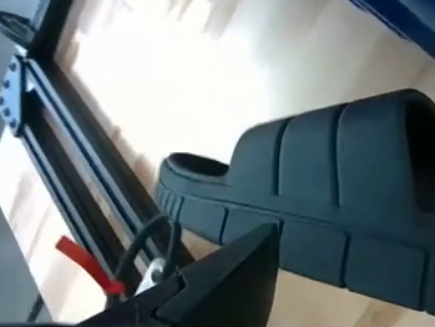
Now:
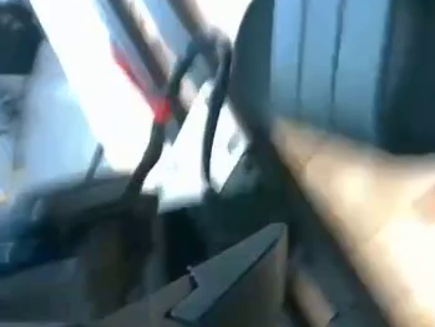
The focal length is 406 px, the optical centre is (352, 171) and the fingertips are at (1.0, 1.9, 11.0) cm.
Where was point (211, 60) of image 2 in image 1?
[159, 242]
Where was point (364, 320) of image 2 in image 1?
out of view
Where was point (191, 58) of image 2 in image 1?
[143, 239]
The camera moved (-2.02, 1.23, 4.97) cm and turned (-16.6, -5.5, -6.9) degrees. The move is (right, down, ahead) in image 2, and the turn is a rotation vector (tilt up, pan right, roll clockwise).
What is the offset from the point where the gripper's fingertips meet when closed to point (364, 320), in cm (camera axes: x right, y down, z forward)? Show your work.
Same point in image 1: out of view, so can't triangulate
Estimated depth ≈ 19.0 cm
Right of the camera = (x - centre x) · depth / focal length = (364 - 352) · 19.0 / 406 = 0.6 cm
Down from the camera = (y - centre y) · depth / focal length = (320 - 171) · 19.0 / 406 = 7.0 cm
Offset = (right, down, depth) - fingertips = (0.6, 7.0, 19.0) - (1.0, 1.9, 11.0) = (-0.4, 5.1, 8.0) cm
Between the fingers? no
